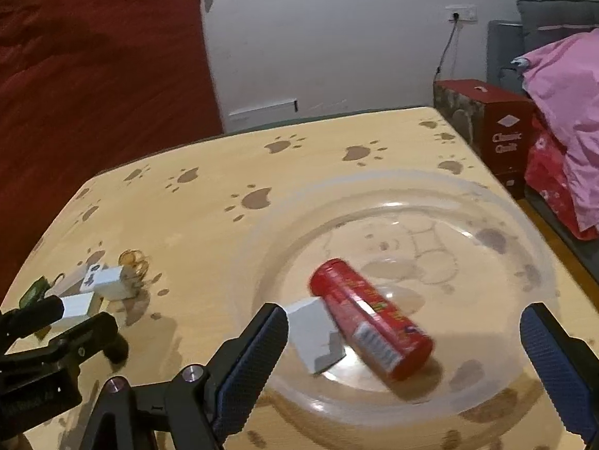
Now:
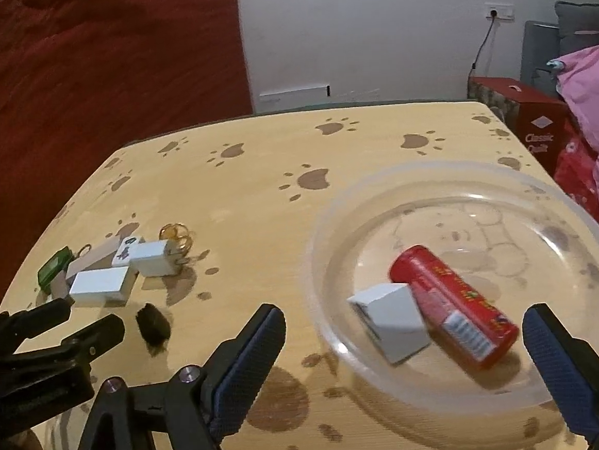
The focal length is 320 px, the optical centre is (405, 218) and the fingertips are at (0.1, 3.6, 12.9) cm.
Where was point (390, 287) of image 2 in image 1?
[307, 301]
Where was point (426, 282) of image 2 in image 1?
[339, 295]
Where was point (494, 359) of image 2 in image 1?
[410, 370]
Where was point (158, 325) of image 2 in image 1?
[117, 344]
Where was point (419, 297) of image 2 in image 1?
[333, 310]
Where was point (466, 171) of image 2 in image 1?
[402, 179]
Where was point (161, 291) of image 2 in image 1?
[121, 313]
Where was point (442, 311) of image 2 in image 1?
[352, 323]
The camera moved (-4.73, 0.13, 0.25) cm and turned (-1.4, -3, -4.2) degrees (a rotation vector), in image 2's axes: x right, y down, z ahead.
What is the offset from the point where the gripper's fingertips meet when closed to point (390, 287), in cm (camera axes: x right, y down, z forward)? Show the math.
In image 1: (307, 301)
Lens distortion: too large to triangulate
Estimated depth ≈ 19.2 cm
Right of the camera = (x - centre x) × depth / focal length = (390 - 405) × 19.2 / 320 = -0.9 cm
Down from the camera = (y - centre y) × depth / focal length = (287 - 218) × 19.2 / 320 = 4.1 cm
From the fingertips = (right, down, depth) - fingertips = (-0.9, 4.1, 19.2) - (0.1, 3.6, 12.9) = (-1.0, 0.5, 6.3) cm
If I closed now, would that point be between the fingertips? no
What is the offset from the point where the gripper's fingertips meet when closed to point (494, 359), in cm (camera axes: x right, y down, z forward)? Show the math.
In image 1: (410, 370)
Lens distortion: too large to triangulate
Estimated depth ≈ 16.4 cm
Right of the camera ≈ 5.0 cm
Down from the camera ≈ 8.0 cm
From the fingertips = (right, down, depth) - fingertips = (5.0, 8.0, 16.4) - (0.1, 3.6, 12.9) = (4.9, 4.4, 3.5) cm
If I closed now, would that point be between the fingertips? no
